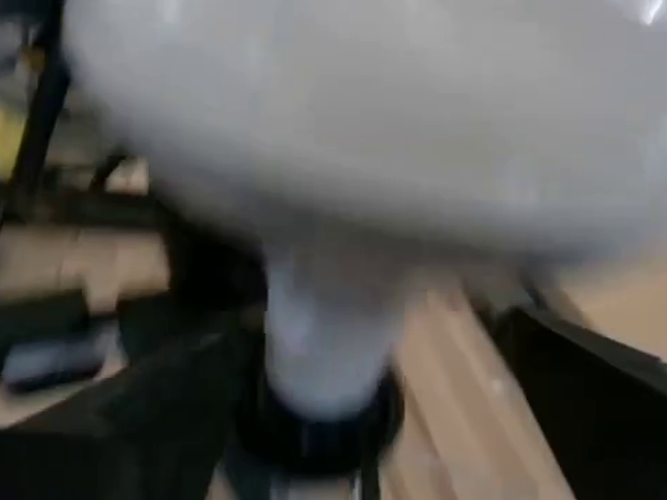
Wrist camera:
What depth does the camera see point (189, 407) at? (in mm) 73
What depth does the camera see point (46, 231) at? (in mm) 540
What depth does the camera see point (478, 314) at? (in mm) 622
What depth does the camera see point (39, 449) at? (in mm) 41
